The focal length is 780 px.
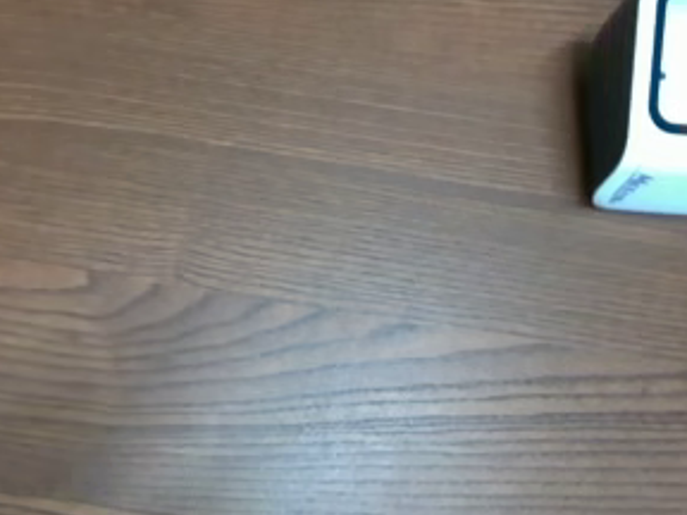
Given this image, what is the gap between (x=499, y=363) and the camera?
0.46 meters

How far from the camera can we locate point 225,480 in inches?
15.90

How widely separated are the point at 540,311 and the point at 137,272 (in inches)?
9.29

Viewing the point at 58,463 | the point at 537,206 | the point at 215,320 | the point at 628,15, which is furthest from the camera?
the point at 537,206

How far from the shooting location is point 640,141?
44.5 centimetres

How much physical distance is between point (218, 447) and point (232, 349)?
5.3 cm

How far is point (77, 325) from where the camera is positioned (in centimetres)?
41.2

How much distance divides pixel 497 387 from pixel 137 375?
0.664 ft

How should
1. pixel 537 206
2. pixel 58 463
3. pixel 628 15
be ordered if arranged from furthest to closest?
pixel 537 206, pixel 628 15, pixel 58 463

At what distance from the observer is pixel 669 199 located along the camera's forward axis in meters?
0.48

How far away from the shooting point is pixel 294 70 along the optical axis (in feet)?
1.59

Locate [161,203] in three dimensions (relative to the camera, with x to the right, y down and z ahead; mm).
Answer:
(-107, -31, 442)

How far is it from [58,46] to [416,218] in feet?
0.79

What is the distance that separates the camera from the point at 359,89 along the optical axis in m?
0.49

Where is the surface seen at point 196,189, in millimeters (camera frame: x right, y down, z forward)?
(-87, -40, 450)

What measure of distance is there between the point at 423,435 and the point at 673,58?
0.819 ft

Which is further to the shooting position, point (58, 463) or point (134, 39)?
point (134, 39)

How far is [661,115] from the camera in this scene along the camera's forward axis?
0.45 meters

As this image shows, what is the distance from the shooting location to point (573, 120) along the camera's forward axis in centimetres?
51.5

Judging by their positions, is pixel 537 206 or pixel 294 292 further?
pixel 537 206

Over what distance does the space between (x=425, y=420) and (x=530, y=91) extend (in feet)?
0.74

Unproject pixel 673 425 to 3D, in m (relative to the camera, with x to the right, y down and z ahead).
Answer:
(0.189, 0.097, 0.465)

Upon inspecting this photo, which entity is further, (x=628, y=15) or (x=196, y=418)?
(x=628, y=15)
